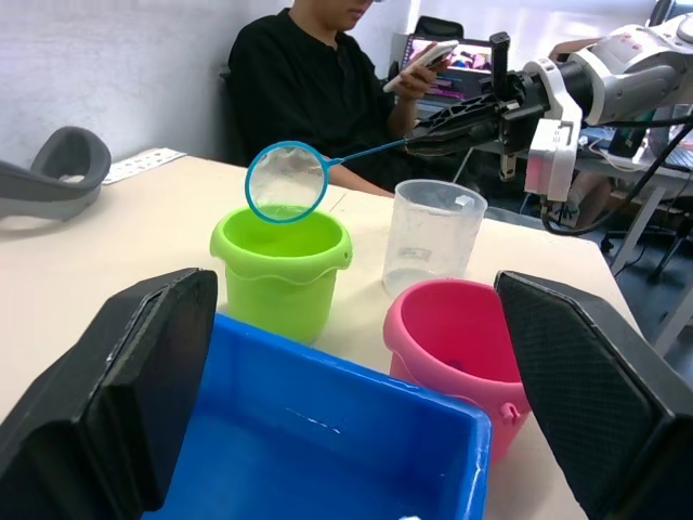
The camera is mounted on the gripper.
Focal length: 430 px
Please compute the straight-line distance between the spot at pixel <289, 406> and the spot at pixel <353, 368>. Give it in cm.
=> 5.5
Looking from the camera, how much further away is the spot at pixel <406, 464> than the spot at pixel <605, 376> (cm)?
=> 18.6
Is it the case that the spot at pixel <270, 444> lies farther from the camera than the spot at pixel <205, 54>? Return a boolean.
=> False
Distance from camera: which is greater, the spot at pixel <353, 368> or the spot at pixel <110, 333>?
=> spot at pixel <353, 368>
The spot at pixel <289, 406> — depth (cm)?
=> 27.3
